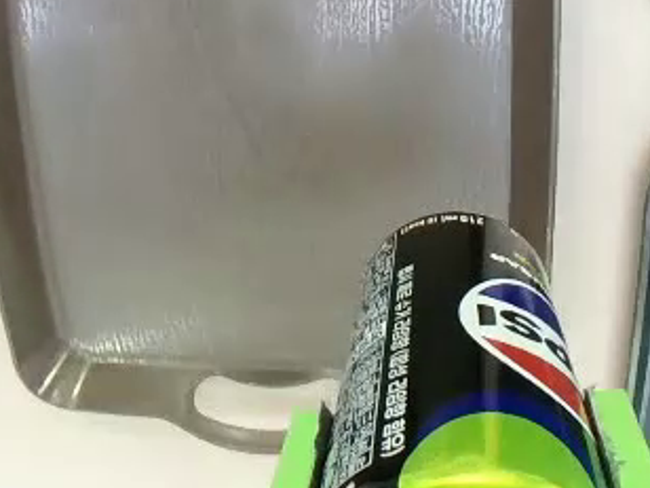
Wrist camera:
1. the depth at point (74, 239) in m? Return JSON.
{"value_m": 0.400}
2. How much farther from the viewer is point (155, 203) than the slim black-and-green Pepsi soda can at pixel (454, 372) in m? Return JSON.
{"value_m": 0.255}
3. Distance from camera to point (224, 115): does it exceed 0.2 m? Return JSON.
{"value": true}
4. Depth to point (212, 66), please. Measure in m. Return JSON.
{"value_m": 0.355}
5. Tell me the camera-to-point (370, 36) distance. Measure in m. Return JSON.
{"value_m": 0.340}
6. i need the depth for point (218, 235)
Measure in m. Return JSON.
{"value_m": 0.387}
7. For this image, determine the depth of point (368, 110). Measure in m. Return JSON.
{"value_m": 0.354}
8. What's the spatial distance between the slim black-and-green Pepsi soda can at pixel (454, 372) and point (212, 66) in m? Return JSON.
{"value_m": 0.260}
